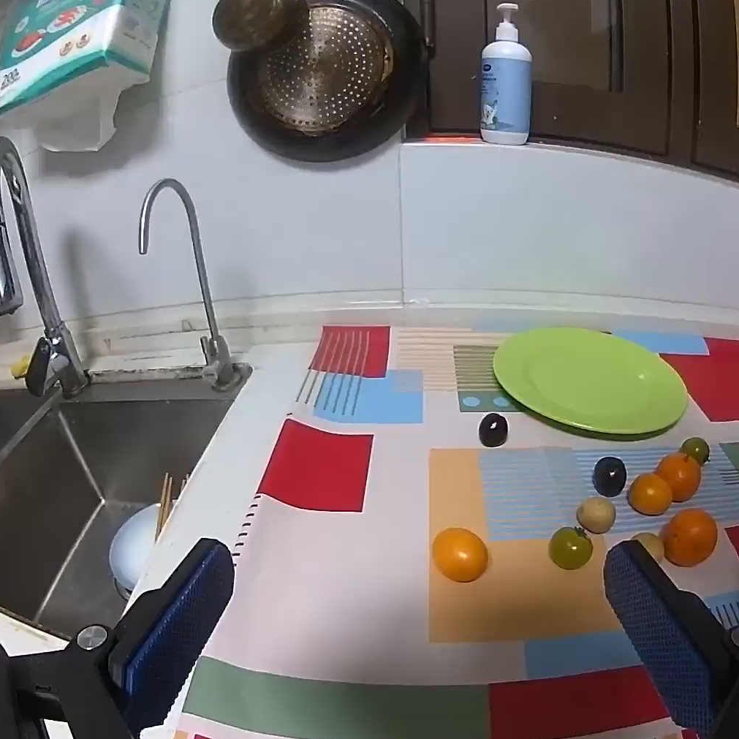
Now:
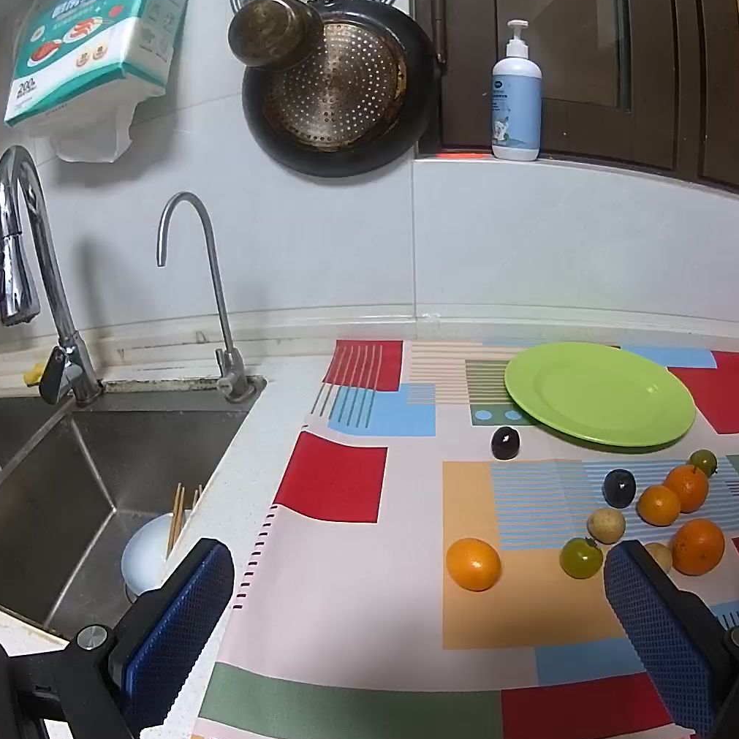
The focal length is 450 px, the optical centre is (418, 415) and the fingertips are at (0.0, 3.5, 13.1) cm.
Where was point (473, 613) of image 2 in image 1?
[460, 605]
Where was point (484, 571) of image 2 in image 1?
[470, 562]
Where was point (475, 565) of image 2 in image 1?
[462, 555]
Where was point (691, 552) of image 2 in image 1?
[684, 542]
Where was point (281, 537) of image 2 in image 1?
[265, 527]
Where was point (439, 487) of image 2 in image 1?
[426, 475]
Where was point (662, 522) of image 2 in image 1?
[654, 511]
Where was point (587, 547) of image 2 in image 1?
[576, 536]
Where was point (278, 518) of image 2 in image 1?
[261, 508]
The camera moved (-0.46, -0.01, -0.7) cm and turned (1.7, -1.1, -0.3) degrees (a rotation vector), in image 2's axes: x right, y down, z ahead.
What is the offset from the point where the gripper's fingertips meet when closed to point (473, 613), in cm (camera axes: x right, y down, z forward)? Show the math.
In image 1: (460, 605)
Lens distortion: too large to triangulate
Depth ≈ 26.2 cm
Right of the camera ≈ 3.4 cm
Down from the camera ≈ 12.5 cm
From the fingertips = (right, down, depth) − fingertips = (3.4, 12.5, 26.2) − (0.0, 3.5, 13.1) = (3.4, 9.0, 13.1) cm
Would the fingertips close on that exact spot? no
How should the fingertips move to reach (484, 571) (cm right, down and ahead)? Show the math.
In image 1: (470, 562)
Lens distortion: small
With the camera's turn undone = (470, 562) rotated by (-1.7, 1.1, 0.3) degrees = (479, 578)
Disparity in y = 578 − 571 = 7 px, too small to triangulate
Depth ≈ 26.5 cm
Right of the camera ≈ 4.1 cm
Down from the camera ≈ 9.7 cm
From the fingertips = (right, down, depth) − fingertips = (4.1, 9.7, 26.5) − (0.0, 3.5, 13.1) = (4.1, 6.2, 13.4) cm
Would the fingertips close on that exact spot? no
